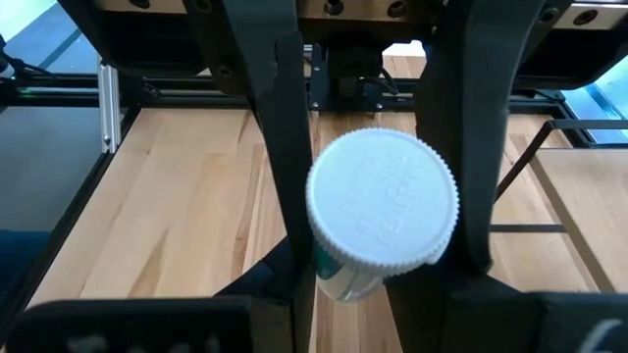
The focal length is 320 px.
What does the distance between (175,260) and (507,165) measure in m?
0.48

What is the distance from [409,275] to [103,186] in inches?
19.20

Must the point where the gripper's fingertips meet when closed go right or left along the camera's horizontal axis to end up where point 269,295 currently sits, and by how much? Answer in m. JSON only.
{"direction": "left", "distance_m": 0.020}

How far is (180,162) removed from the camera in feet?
1.54

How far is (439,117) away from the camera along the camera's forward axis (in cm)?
8.8

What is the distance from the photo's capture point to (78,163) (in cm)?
46.9

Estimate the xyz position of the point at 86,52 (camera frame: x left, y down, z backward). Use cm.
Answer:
(162.3, -86.5, -218.8)

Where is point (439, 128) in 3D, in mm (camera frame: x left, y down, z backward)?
(-33, -13, -88)

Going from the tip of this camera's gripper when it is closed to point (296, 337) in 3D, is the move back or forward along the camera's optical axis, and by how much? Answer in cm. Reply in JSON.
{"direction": "back", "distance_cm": 4.2}

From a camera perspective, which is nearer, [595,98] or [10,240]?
[10,240]

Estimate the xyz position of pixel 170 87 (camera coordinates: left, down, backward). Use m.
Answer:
(0.266, -0.158, -0.562)

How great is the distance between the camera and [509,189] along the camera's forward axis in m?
0.45

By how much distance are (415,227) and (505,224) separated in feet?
1.38

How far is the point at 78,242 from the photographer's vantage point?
1.263 ft

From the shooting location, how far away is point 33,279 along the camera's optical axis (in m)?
0.35

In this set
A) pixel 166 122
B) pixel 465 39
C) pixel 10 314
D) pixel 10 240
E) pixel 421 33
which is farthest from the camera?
pixel 166 122

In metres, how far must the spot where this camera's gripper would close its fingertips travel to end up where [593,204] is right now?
0.26

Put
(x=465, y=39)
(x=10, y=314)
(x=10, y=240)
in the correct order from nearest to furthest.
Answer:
(x=465, y=39) → (x=10, y=314) → (x=10, y=240)

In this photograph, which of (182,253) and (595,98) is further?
(595,98)

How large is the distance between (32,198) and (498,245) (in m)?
0.62

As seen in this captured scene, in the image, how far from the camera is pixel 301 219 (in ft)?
0.27

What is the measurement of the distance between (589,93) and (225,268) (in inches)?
27.10

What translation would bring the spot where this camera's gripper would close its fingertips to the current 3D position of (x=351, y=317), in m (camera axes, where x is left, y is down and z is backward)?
(-0.023, 0.131, -0.228)

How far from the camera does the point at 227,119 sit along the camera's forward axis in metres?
0.54

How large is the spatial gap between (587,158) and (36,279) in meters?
0.58

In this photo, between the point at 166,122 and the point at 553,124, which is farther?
the point at 166,122

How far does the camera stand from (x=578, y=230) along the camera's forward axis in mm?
242
